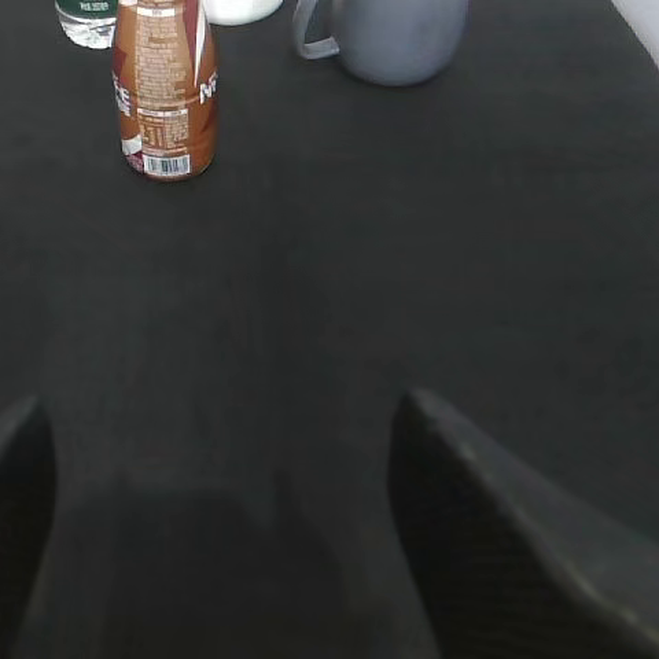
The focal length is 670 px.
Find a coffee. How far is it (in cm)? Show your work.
Pixel: (164, 89)
Edge pixels: (114, 90), (216, 90)
Size in pixels = 216 - 114 = 102 px
True size: about 4.9 cm
Depth = focal length * true size / size in pixels = 670 * 4.9 / 102 = 32.2 cm
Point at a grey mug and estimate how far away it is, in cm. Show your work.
Pixel: (385, 35)
Edge pixels: (294, 43), (457, 43)
Size in pixels = 457 - 294 = 163 px
True size: about 9.6 cm
Depth = focal length * true size / size in pixels = 670 * 9.6 / 163 = 39.5 cm
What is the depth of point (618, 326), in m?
0.295
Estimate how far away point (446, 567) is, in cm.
9.0
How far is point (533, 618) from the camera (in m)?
0.072
